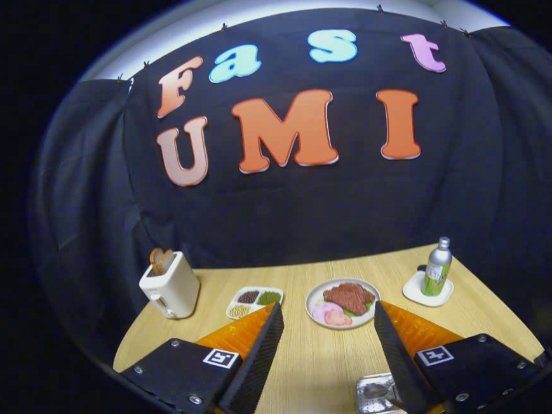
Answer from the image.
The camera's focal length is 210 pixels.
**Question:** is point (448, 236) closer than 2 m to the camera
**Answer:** Yes

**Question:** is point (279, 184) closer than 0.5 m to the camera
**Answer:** No

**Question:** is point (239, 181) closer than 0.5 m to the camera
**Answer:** No

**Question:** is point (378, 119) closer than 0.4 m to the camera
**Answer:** No

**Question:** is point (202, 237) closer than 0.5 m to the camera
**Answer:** No

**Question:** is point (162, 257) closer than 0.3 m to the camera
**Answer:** No

